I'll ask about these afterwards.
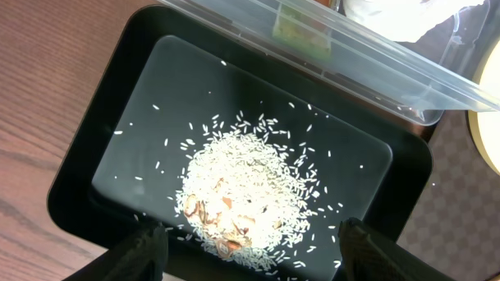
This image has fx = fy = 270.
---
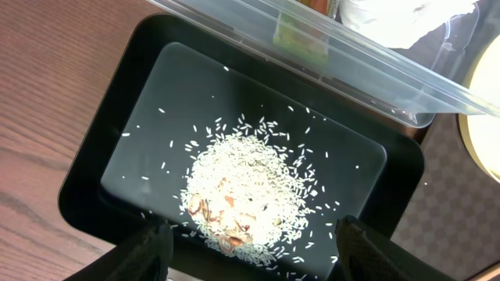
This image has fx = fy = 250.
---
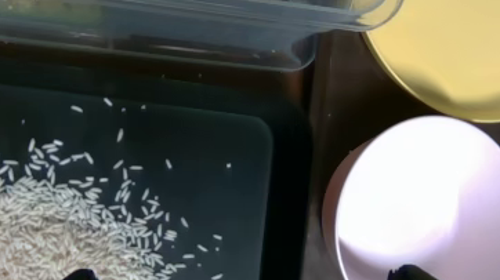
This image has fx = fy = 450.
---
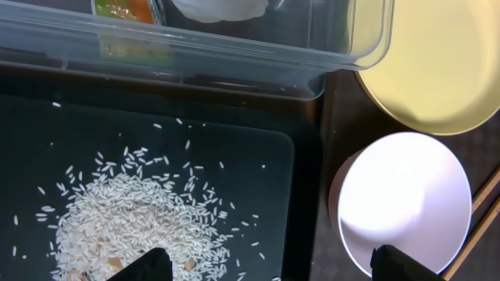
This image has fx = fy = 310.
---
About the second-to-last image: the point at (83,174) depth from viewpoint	9.6 inches
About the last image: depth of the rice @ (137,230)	9.4 inches
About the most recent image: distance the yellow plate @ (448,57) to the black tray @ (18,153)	14.9 inches
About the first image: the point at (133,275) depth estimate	2.8 inches
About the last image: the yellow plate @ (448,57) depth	11.6 inches
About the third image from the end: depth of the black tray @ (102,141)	8.8 inches
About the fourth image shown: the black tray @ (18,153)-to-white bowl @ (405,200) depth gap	1.8 inches
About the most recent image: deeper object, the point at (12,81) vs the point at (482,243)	the point at (482,243)
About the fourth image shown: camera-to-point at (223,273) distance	9.9 inches
